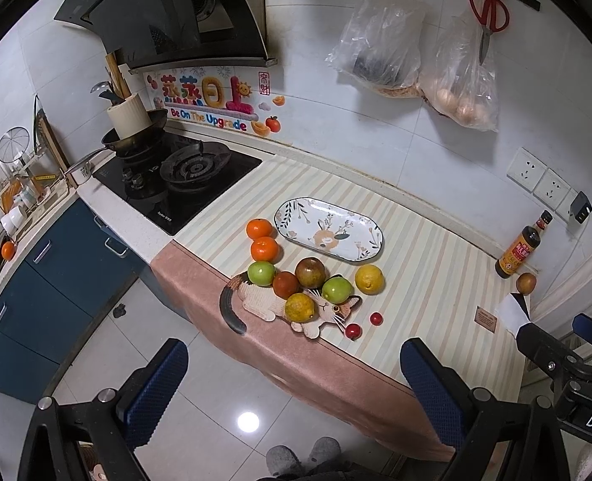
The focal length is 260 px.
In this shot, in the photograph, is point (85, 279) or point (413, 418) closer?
point (413, 418)

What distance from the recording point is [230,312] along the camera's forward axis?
51.8cm

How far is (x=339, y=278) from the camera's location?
525 millimetres

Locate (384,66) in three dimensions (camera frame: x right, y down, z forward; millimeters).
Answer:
(176, -357, 413)

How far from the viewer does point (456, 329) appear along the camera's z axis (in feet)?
1.60

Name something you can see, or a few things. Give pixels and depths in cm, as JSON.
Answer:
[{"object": "bare plate", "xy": [327, 228], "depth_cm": 65.9}]

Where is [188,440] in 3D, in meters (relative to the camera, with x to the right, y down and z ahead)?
(-0.517, 0.939, 0.874)

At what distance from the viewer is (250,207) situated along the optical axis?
71.5 cm

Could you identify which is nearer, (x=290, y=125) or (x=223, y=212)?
(x=223, y=212)

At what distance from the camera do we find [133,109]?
0.78 metres

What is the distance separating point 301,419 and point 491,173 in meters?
1.21

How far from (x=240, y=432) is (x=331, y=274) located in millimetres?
941

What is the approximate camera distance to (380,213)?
2.333 ft

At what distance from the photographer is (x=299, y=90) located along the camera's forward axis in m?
0.67

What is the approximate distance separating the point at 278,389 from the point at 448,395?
1204 millimetres

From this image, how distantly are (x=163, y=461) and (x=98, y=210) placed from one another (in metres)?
1.19

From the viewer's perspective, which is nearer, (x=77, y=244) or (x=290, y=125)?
(x=290, y=125)

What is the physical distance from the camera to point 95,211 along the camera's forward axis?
0.73 metres
